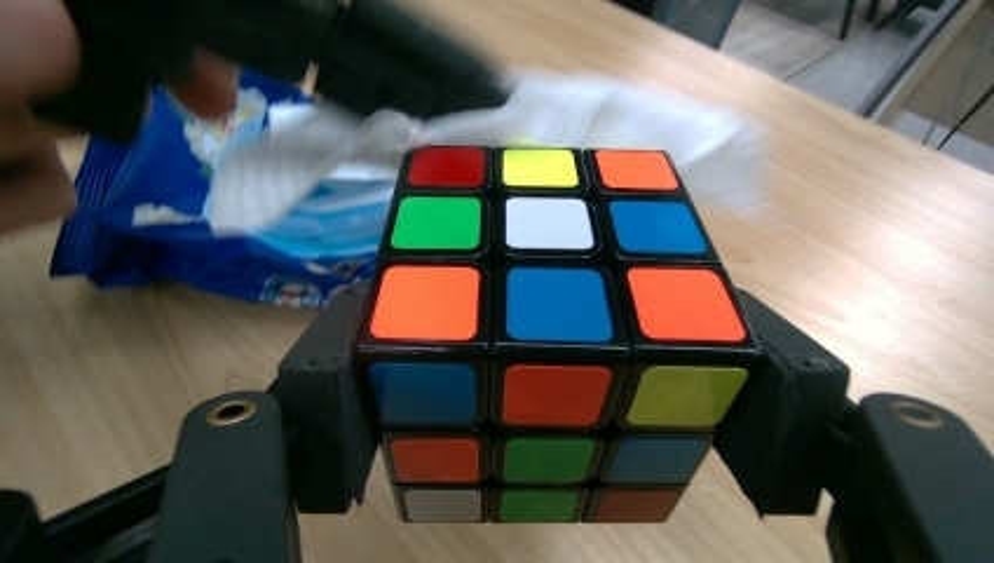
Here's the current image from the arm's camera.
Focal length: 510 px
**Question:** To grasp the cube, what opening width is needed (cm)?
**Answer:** About 5.0cm.

